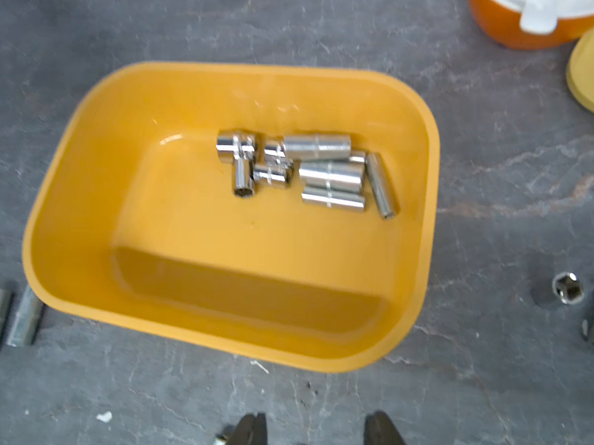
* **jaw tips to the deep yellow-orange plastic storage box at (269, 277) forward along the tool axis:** 139 mm.
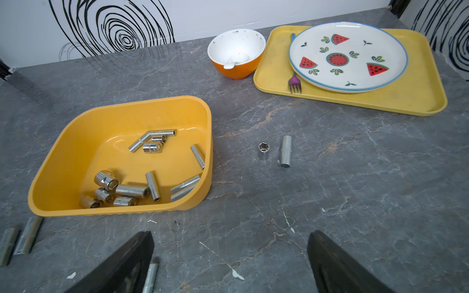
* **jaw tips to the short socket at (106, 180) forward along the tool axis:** 141 mm.
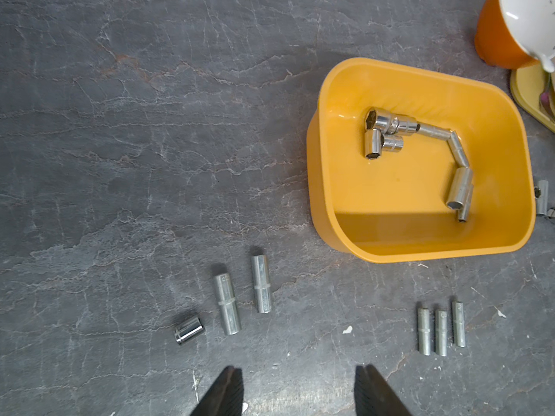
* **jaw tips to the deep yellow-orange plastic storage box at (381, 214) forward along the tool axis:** 201 mm.
